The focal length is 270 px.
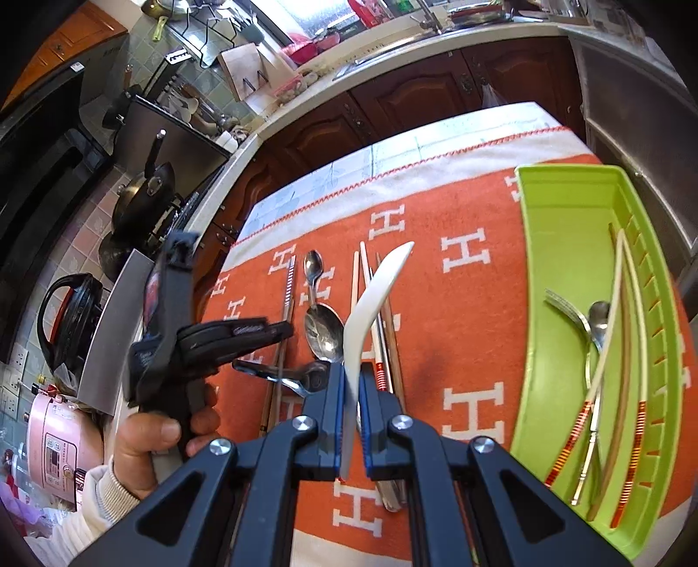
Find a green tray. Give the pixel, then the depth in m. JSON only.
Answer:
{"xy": [563, 244], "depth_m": 0.174}

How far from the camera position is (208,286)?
568 millimetres

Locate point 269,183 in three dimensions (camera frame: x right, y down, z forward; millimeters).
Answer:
(-268, -391, 804)

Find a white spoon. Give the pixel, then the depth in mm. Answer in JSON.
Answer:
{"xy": [371, 301], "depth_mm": 118}

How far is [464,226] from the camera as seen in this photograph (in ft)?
0.802

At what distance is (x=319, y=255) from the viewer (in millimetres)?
345

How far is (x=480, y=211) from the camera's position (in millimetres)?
242

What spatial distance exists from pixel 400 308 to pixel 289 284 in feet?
0.553

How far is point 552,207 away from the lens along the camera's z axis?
192 mm

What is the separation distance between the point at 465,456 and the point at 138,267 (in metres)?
0.637

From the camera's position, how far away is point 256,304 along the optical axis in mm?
372

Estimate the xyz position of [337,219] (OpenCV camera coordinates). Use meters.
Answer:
(-0.018, -0.114, 0.367)

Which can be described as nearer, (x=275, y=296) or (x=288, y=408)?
(x=288, y=408)

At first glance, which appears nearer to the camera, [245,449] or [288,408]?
[245,449]

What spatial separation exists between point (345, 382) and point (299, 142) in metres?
0.902

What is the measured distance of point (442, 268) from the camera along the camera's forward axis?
0.236 meters

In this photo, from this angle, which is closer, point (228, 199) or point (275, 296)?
point (275, 296)

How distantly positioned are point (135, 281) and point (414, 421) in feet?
1.990

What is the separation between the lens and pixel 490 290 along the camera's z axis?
20.0 cm
